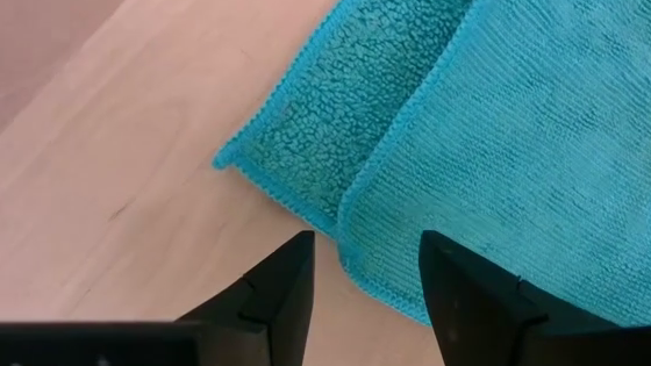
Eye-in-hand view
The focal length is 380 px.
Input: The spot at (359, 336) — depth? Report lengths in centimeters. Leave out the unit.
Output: 13
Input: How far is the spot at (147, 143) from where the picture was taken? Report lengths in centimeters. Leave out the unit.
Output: 11
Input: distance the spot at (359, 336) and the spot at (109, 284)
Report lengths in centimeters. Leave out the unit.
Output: 8
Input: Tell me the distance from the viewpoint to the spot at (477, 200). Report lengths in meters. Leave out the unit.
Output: 0.13
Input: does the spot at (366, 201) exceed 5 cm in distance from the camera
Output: yes
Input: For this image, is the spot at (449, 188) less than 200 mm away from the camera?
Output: yes
